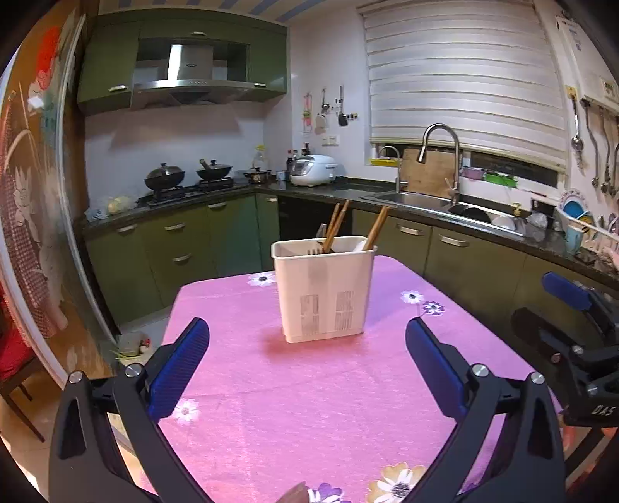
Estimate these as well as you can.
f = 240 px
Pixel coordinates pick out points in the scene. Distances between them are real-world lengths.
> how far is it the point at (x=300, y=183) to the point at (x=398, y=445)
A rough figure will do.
5 feet
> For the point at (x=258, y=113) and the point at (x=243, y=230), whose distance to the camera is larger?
the point at (x=258, y=113)
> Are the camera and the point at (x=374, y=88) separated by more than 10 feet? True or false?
false
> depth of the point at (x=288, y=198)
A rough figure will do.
5 feet
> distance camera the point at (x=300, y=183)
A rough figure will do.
5 feet
